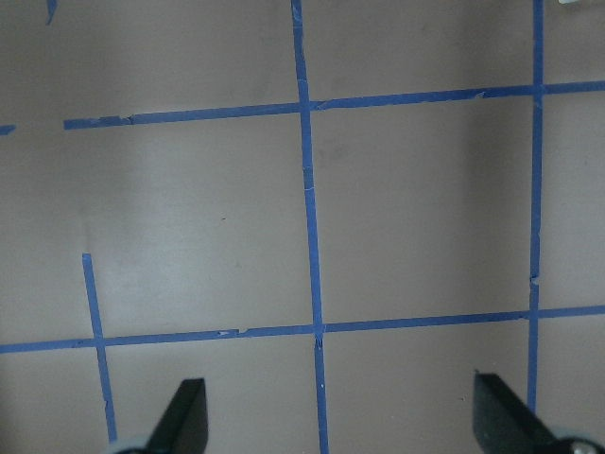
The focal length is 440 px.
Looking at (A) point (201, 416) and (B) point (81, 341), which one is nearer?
(A) point (201, 416)

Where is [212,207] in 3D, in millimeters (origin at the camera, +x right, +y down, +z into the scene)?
(-99, -21, 470)

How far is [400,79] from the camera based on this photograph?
1.465 feet

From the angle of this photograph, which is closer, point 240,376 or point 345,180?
point 345,180

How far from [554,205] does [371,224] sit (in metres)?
0.196

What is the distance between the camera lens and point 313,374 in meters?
0.502

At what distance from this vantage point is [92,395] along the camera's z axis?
20.02 inches

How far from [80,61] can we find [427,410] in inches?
21.02

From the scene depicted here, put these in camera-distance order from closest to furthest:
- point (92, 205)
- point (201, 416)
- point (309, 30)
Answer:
point (201, 416) < point (309, 30) < point (92, 205)

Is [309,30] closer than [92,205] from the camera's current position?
Yes

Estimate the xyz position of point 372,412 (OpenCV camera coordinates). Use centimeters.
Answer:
(7.9, 21.6, 51.0)

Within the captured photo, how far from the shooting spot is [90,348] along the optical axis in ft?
1.633

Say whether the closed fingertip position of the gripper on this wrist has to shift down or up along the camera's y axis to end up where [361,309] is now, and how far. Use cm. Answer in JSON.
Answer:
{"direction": "down", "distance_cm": 3.4}

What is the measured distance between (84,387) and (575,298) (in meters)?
0.564

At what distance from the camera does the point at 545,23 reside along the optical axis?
0.436 m

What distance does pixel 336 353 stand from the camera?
0.498 meters

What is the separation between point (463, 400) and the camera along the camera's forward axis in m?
0.507

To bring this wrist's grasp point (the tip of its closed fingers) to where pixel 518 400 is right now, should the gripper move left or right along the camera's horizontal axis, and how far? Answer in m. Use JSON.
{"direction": "right", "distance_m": 0.049}

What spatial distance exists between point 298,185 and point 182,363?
0.792 ft

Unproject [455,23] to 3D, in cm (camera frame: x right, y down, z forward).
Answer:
(15.0, -20.3, 43.6)

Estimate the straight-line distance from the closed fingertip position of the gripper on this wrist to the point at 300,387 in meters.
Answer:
0.368

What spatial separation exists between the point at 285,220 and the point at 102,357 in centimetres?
26.2

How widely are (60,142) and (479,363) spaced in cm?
51.7

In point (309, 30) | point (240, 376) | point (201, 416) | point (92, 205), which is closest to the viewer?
point (201, 416)

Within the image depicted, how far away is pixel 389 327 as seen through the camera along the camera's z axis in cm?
49.2

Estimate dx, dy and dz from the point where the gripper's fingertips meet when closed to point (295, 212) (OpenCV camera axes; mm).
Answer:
(-22, -73, 310)

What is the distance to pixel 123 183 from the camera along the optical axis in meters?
0.466
